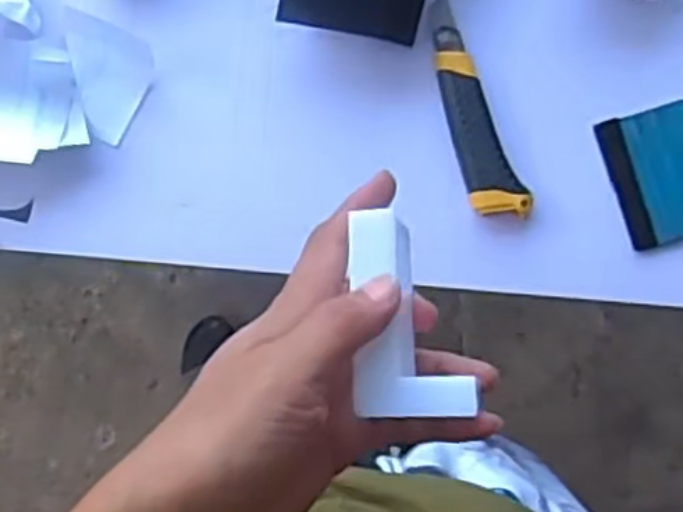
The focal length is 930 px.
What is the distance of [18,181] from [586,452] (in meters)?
1.027

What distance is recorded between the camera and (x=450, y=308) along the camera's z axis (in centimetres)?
143.8

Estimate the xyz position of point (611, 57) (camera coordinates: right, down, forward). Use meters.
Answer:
(0.190, -0.142, 0.716)

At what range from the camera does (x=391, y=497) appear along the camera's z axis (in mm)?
548

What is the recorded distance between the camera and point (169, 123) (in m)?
0.723

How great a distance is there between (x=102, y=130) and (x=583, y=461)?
3.292ft

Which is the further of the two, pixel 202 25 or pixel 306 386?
pixel 202 25

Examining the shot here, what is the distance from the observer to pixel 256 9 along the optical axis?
0.732 metres

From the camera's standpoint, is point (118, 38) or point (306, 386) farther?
point (118, 38)

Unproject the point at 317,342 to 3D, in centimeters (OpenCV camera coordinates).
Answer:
(-1.0, 3.2, 34.6)

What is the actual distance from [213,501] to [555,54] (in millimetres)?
488

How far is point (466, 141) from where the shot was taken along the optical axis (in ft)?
2.363

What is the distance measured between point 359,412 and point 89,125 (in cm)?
41.4

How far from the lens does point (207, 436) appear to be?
33.5 cm

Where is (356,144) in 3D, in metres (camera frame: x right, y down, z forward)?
(0.008, -0.086, 0.729)

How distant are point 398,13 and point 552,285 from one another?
230 mm

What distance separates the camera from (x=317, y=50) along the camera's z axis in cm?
72.9

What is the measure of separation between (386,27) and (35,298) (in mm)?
908

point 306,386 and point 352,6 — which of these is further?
point 352,6

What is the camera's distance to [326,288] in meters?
0.386

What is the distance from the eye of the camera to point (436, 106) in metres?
0.723
